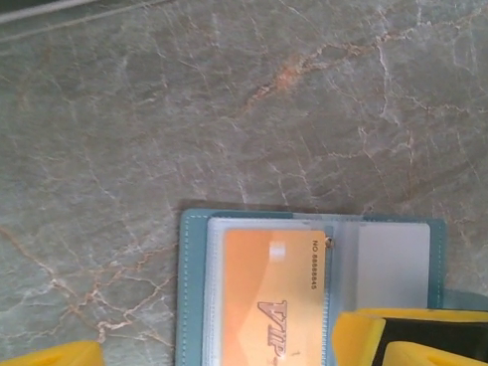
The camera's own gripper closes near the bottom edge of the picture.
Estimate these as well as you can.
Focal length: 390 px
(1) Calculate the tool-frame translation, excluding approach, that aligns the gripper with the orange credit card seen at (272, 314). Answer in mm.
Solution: Right 15 millimetres, down 55 millimetres
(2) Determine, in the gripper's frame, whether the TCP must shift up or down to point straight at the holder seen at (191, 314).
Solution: Down
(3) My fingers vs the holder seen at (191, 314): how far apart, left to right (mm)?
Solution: Left 24 millimetres
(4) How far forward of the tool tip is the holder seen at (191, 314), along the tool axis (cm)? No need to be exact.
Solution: 7 centimetres
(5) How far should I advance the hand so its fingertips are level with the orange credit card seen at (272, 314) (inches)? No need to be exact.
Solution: 3 inches
